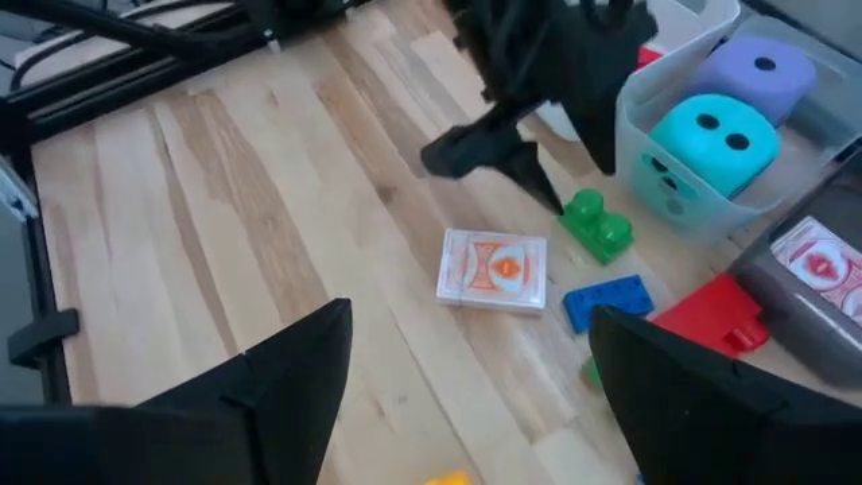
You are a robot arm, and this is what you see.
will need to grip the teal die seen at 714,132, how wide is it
0.082 m
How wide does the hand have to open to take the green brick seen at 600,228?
0.036 m
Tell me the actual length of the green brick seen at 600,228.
0.063 m
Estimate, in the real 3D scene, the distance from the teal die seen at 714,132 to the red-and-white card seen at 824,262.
0.130 m
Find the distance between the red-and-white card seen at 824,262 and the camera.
0.337 m
